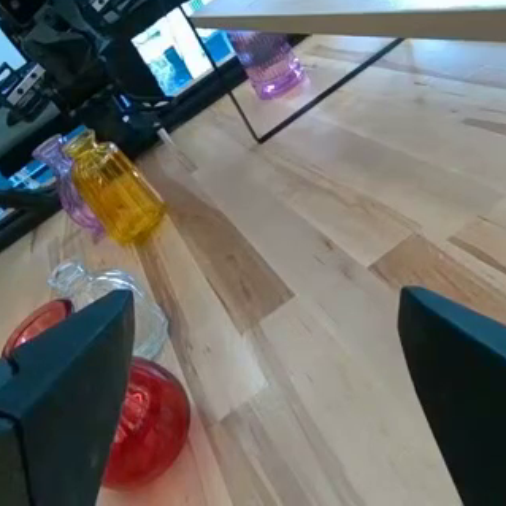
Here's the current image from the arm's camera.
For the yellow vase located at (121, 197), the width is 5.9 centimetres.
When the yellow vase located at (121, 197) and the red vase located at (153, 427) are compared by distance to the camera, the closer is the red vase.
Tip to tip, the yellow vase located at (121, 197) measures about 12.1 centimetres.
